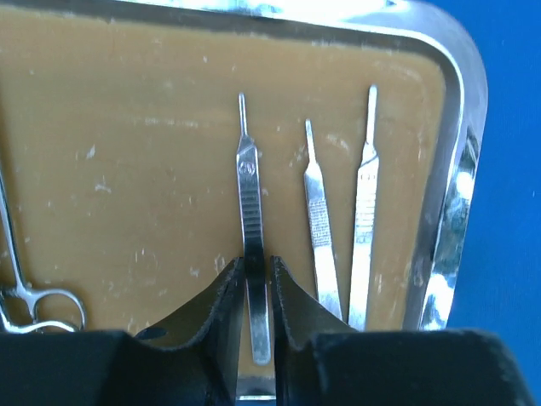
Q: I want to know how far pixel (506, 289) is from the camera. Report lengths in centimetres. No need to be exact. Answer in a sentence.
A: The camera sees pixel (506, 289) at a depth of 16 cm.
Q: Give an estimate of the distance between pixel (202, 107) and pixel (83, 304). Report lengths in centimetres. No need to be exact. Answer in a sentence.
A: Between pixel (202, 107) and pixel (83, 304), the distance is 10 cm.
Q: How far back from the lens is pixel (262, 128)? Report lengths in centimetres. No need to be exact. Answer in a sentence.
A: In this image, the depth of pixel (262, 128) is roughly 14 cm.
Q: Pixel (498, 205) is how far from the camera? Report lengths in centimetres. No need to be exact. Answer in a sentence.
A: Pixel (498, 205) lies at roughly 15 cm from the camera.
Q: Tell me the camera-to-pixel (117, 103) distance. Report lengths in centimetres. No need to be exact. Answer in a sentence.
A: The z-distance from the camera to pixel (117, 103) is 14 cm.
